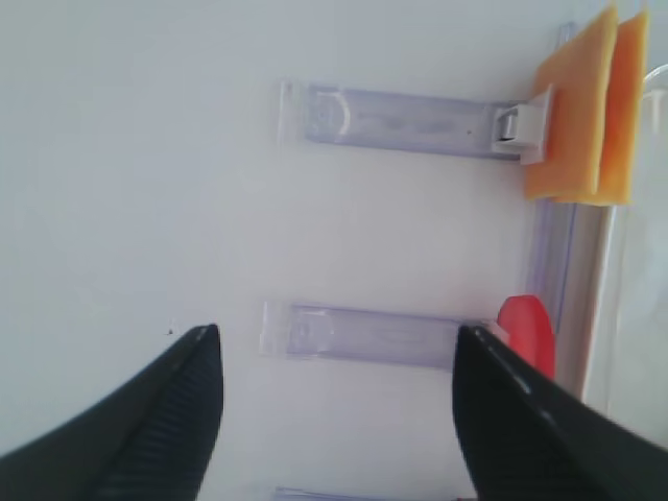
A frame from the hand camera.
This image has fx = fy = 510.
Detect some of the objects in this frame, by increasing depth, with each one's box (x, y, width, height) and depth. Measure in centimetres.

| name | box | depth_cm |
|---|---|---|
| orange sponge | [557, 11, 92, 195] | 23.5 |
| orange sponge | [525, 6, 93, 193] | 25.5 |
| red plastic object | [497, 295, 58, 85] | 26.9 |
| clear plastic container | [279, 80, 241, 82] | 32.3 |

